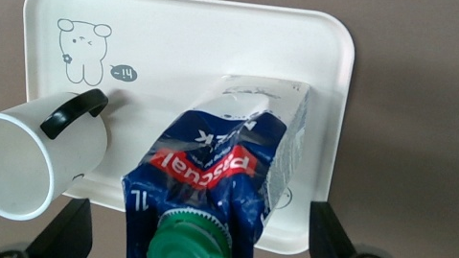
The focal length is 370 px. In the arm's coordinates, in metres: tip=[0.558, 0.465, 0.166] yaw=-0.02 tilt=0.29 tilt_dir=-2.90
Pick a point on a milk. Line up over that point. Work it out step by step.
Milk: at (226, 179)
Spot straight below the gripper: (204, 210)
Offset right in the image ≈ 0.014 m
Offset up in the image ≈ 0.020 m
Image right, in the arm's axes = (cos(yaw), sin(yaw)) = (cos(-0.02), sin(-0.02)) = (1.000, -0.020)
Image up, in the arm's axes = (-sin(yaw), cos(yaw)) = (0.020, 1.000)
Move = offset right × image right + offset up × image up = 0.014 × (1.000, -0.020) + 0.020 × (0.020, 1.000) = (0.014, 0.020) m
Target = tip + move = (0.558, 0.465) + (0.014, 0.020) = (0.572, 0.485) m
Distance to move = √(0.014² + 0.020²) = 0.024 m
Lined up already (within 0.02 m)? 0.024 ≥ 0.02, so no
